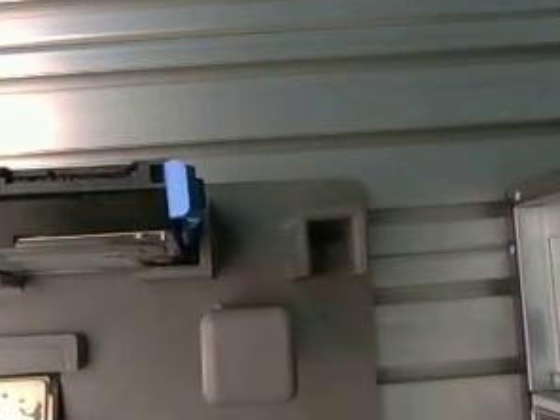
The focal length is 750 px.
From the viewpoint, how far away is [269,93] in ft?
1.269

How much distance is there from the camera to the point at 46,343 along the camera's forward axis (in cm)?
34.6

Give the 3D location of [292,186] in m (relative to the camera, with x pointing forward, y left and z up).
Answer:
(0.377, -0.006, 0.011)

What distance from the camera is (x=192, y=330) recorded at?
1.189ft

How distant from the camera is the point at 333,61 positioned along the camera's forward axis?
0.392 meters

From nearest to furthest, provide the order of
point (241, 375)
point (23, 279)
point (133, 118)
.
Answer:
point (241, 375) → point (23, 279) → point (133, 118)

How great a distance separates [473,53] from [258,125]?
4.65 inches

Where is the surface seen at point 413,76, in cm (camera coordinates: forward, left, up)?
(39.4, -6.8, 6.8)

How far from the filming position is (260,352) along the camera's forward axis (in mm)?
227

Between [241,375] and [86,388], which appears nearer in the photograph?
[241,375]

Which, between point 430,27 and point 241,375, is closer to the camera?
point 241,375

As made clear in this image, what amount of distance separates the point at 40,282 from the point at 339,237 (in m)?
0.147

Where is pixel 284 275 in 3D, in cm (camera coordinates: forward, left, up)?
(37.0, -0.2, -3.2)

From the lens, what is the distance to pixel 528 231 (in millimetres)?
380

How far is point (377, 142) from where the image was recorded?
1.276ft

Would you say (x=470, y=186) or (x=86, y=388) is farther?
(x=470, y=186)

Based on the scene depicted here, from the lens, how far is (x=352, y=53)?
39.3 centimetres

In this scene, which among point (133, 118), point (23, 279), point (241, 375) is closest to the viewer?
point (241, 375)

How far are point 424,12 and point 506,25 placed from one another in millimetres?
43

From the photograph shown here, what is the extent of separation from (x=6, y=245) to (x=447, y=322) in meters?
0.238

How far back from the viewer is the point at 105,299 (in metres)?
0.359

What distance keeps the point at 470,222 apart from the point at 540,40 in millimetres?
103

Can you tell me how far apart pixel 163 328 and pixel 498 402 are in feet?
0.563
